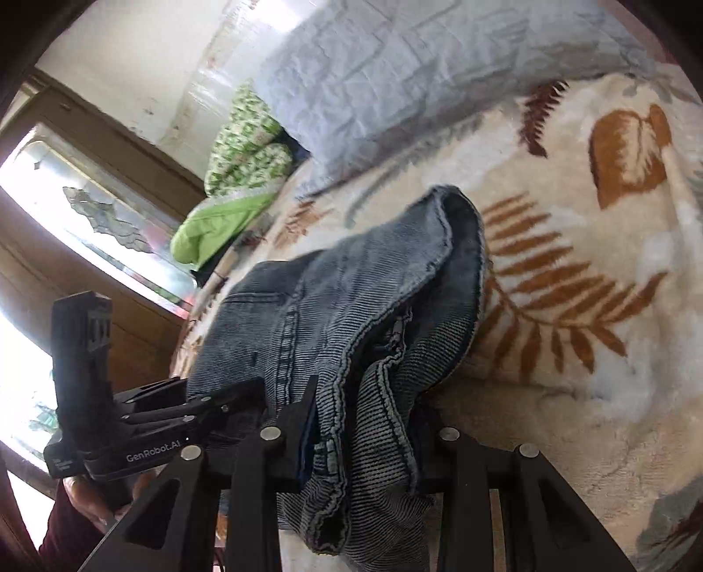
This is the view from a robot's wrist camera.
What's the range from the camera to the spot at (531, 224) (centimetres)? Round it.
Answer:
16
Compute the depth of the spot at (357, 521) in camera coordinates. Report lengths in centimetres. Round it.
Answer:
7
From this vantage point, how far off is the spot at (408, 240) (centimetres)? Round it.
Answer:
14
